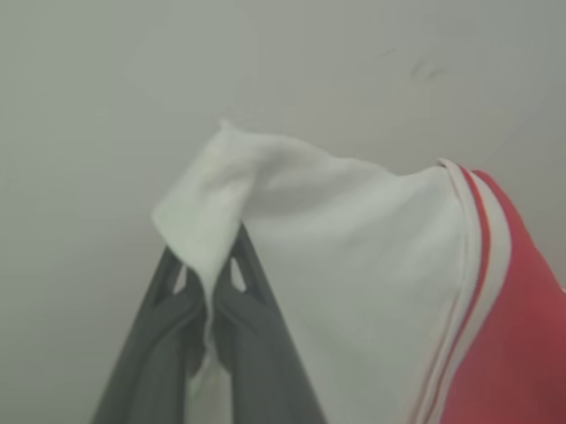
point <555, 47> to point <156, 29> depth separation - 5.0 centimeters
camera range to point <71, 16> - 26.8 centimeters
sensor-to-point <137, 238> distance - 32.8 centimeters
sensor-to-point <144, 87> distance - 29.1 centimeters
point <97, 190> distance from viewpoint - 31.1 centimeters
point <340, 33> camera range - 30.1 centimeters
est. distance point <137, 238> to point <97, 190> - 4.3 centimeters
